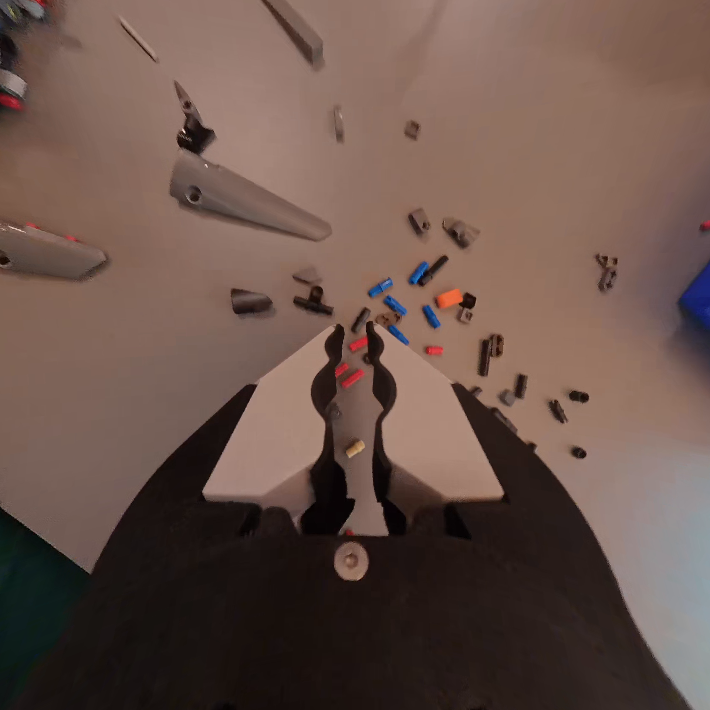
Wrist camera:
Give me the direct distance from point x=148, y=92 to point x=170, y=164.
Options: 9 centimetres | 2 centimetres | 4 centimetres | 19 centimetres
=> 4 centimetres
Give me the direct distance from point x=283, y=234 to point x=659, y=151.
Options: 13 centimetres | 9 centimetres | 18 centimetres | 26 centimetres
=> 26 centimetres
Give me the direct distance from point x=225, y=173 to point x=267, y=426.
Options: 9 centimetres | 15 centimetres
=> 15 centimetres
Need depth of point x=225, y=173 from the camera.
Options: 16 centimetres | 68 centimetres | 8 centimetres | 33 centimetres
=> 16 centimetres
